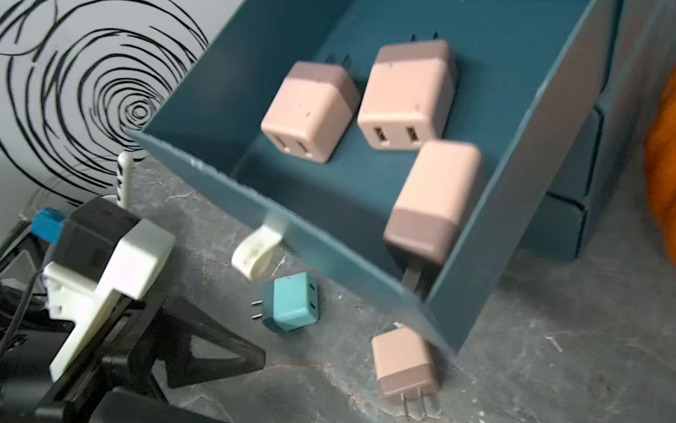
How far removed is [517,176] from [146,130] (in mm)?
184

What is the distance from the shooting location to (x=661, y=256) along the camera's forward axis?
275 mm

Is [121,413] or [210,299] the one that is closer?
[121,413]

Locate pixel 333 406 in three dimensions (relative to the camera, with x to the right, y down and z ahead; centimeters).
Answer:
(-0.3, 14.6, 31.3)

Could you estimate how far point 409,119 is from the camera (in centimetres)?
19.6

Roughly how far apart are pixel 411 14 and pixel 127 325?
0.253 metres

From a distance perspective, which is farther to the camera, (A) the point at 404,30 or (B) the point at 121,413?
(A) the point at 404,30

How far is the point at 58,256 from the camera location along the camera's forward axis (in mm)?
214

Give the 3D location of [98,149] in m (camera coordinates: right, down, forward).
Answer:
(-0.354, -0.081, 0.655)

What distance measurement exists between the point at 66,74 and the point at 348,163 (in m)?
0.540

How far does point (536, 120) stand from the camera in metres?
0.130

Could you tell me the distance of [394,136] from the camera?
209 millimetres

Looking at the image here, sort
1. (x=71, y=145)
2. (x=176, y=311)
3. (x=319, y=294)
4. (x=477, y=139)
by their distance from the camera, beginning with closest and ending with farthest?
1. (x=477, y=139)
2. (x=176, y=311)
3. (x=319, y=294)
4. (x=71, y=145)

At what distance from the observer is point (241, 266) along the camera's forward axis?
17.9 cm

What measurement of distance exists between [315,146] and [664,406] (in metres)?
0.260

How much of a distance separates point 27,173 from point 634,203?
73.0 centimetres

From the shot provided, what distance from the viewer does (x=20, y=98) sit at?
0.580 metres

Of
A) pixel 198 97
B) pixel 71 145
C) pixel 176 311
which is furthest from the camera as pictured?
pixel 71 145

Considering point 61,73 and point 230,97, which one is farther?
point 61,73

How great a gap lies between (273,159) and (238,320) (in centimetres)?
19.9

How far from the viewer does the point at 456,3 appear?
0.247 m

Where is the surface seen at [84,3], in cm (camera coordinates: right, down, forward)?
(-32.3, -24.6, 58.7)

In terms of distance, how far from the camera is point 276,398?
336mm
